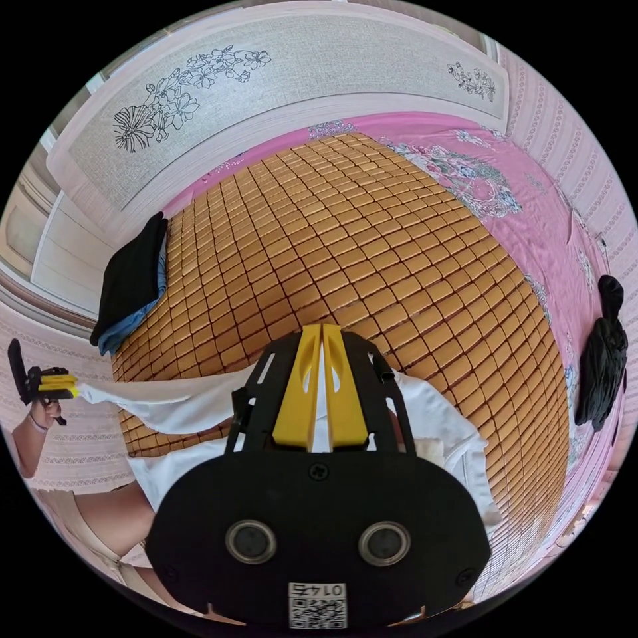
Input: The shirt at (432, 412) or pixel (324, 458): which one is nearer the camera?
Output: That's pixel (324, 458).
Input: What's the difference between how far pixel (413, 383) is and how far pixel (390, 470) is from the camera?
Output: Depth difference is 5.8 inches.
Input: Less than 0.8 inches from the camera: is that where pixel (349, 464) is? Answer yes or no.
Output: No
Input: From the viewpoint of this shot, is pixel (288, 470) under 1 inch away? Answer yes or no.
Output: No
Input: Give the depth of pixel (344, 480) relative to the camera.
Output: Its depth is about 1.6 inches.
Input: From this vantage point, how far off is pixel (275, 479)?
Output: 1.6 inches.
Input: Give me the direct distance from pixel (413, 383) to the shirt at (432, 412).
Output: I get 1.8 inches.
